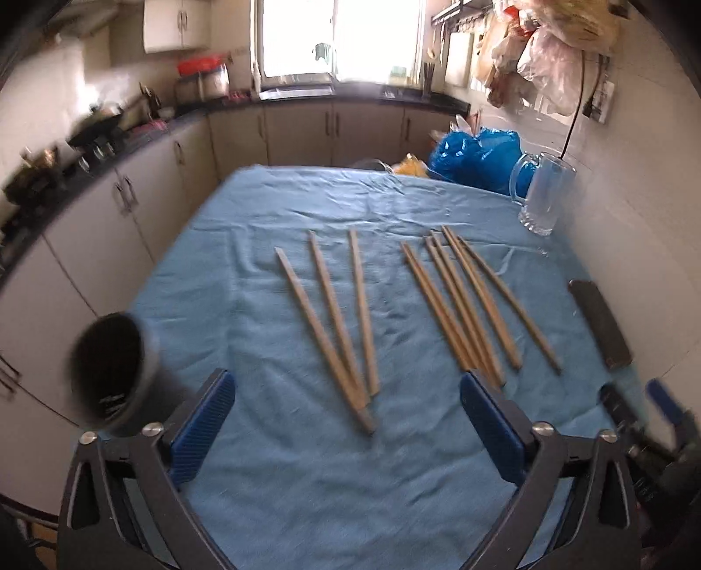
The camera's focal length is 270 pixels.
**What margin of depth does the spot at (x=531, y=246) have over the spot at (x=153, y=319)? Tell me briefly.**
139 millimetres farther.

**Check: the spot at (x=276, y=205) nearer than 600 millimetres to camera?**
Yes

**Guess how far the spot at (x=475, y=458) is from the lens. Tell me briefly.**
Looks like 173 millimetres.

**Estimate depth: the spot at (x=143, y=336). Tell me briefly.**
Approximately 122 millimetres.

